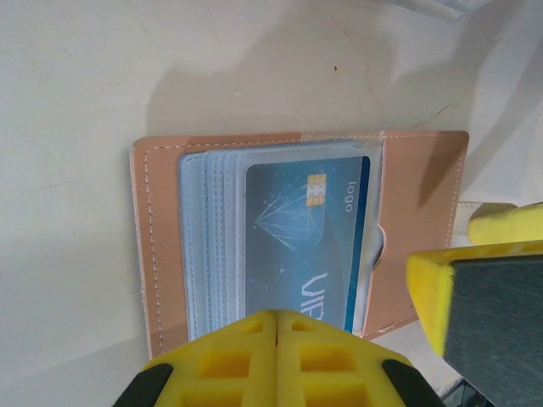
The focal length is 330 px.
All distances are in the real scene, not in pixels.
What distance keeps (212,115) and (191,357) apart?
0.226 feet

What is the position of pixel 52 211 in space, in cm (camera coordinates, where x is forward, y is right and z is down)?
(8.5, -5.6, 0.2)

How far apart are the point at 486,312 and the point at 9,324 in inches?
5.30

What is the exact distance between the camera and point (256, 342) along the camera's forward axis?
72 mm

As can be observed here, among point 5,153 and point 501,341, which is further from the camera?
point 501,341

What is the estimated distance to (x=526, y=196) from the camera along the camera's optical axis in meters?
0.278

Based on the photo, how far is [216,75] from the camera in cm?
10.1

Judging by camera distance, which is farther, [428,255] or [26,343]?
[428,255]

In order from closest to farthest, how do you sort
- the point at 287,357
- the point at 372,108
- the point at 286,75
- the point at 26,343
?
the point at 287,357, the point at 26,343, the point at 286,75, the point at 372,108

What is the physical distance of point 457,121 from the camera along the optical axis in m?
0.187

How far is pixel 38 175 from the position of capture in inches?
3.20

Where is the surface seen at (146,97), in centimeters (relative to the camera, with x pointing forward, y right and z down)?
(9.1, -3.5, -2.9)

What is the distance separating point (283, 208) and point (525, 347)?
0.264ft

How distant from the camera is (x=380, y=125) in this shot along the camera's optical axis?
5.90 inches

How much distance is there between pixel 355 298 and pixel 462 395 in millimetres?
249

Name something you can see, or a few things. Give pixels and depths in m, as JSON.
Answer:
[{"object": "open card holder", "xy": [161, 246], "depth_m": 0.098}]

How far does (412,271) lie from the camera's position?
0.134 metres

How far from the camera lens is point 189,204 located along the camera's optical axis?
0.095 m
